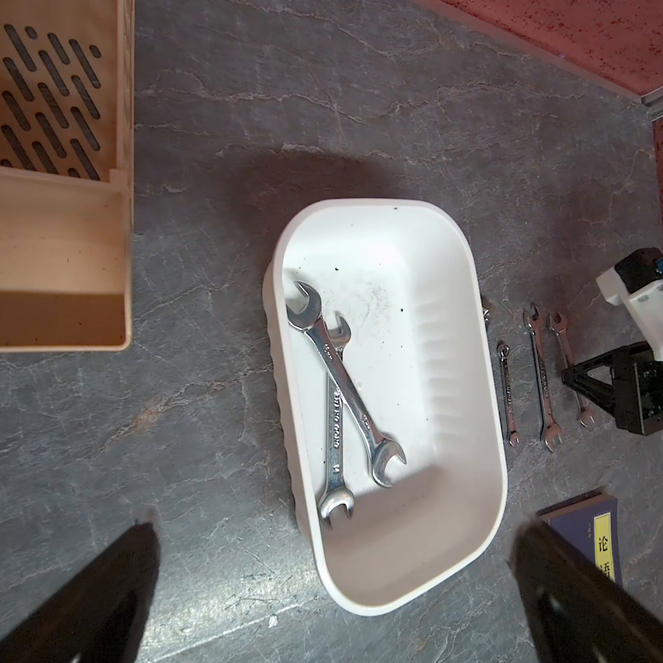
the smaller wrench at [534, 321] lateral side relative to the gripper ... right
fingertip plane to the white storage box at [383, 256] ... 25.7 cm
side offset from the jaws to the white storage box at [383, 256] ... right 4.1 cm
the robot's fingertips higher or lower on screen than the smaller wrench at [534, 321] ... lower
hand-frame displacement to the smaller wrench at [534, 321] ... right 22.1 cm / down 9.2 cm / forward 31.2 cm
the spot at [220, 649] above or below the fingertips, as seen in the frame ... below
